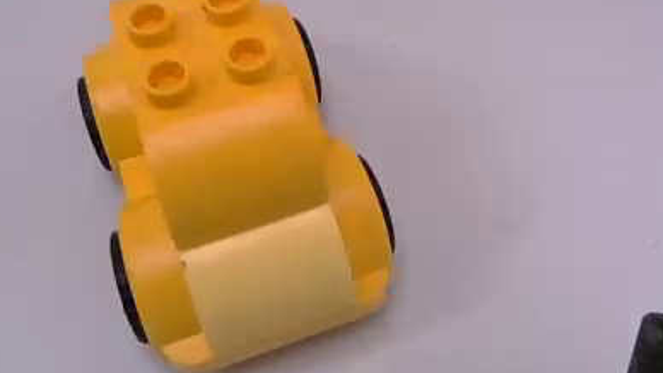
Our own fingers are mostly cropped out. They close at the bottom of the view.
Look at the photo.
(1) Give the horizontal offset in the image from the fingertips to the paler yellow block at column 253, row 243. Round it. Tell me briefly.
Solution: 0.01 meters left or so.
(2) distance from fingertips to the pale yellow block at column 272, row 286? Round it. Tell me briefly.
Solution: My estimate: 0.04 meters.
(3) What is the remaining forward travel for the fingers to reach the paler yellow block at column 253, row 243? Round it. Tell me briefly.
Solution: Around 0.04 meters to go.
